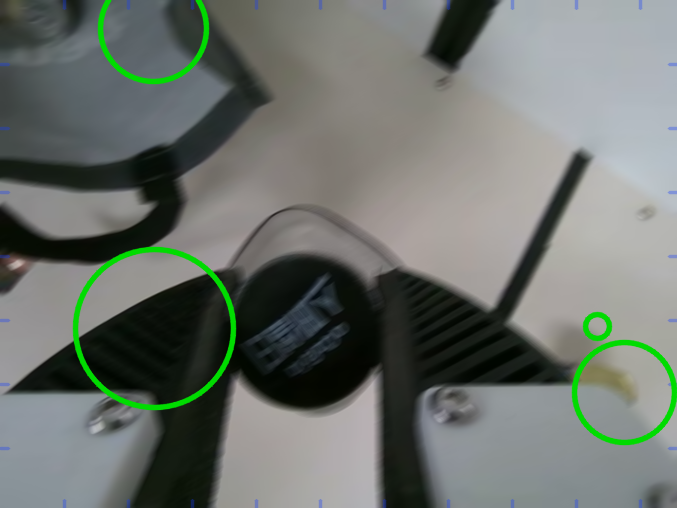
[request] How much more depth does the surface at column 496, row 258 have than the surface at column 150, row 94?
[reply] 10.3 centimetres
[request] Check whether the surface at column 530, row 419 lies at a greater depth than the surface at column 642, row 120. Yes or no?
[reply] no
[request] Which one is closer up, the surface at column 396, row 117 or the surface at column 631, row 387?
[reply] the surface at column 631, row 387
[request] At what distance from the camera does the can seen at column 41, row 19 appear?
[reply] 34.8 centimetres
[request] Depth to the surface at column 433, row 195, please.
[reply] 42.0 centimetres
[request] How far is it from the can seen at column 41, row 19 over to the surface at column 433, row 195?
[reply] 38.0 centimetres
